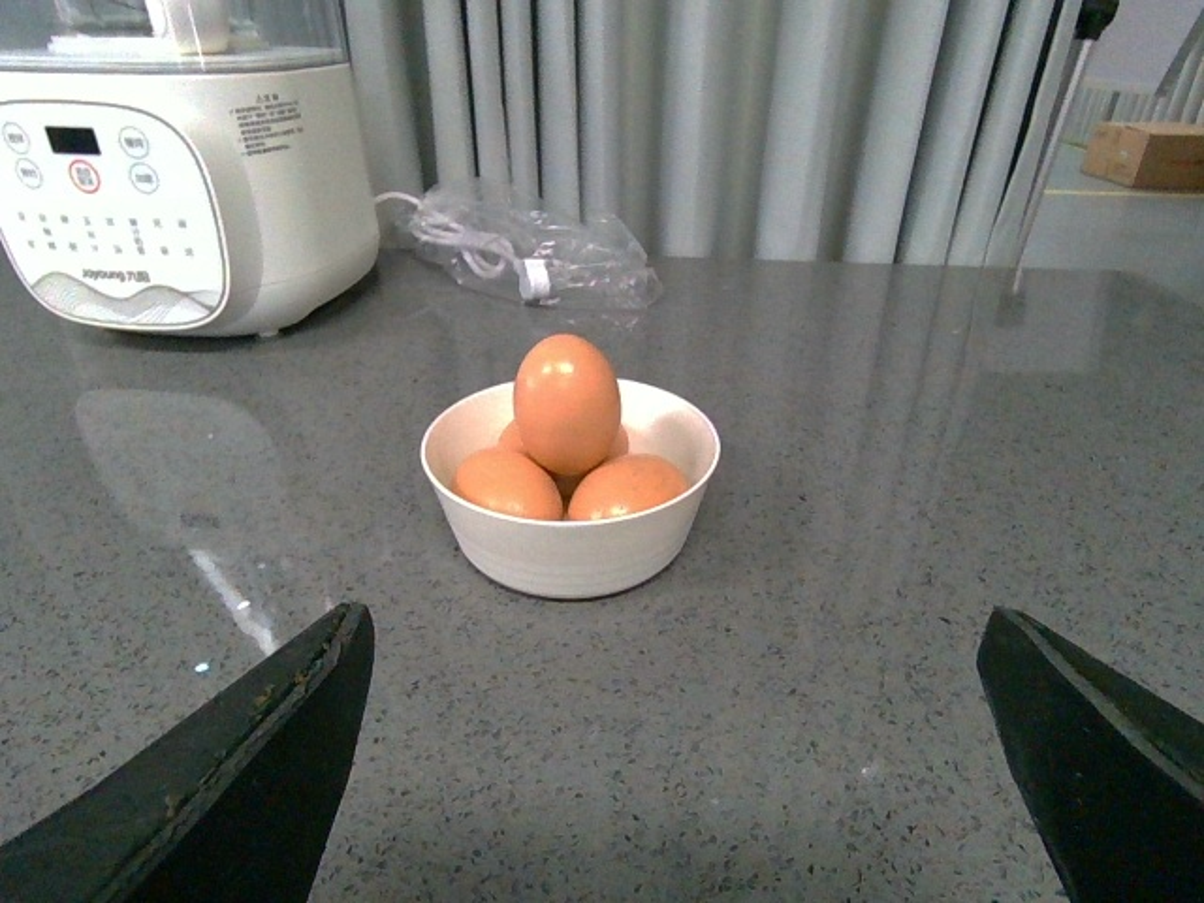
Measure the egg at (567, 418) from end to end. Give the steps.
True size ≈ 5.5 cm
Edge pixels: (567, 333), (567, 475)
Apparent size = 475 - 333 = 142 px
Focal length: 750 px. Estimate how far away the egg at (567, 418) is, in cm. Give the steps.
Distance from the camera = focal length * true size / apparent size = 750 * 5.5 / 142 = 29.0 cm
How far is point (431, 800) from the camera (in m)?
0.214
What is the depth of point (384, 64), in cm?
63.2
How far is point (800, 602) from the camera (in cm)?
28.7
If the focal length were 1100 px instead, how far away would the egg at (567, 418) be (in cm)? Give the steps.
Distance from the camera = focal length * true size / apparent size = 1100 * 5.5 / 142 = 42.6 cm
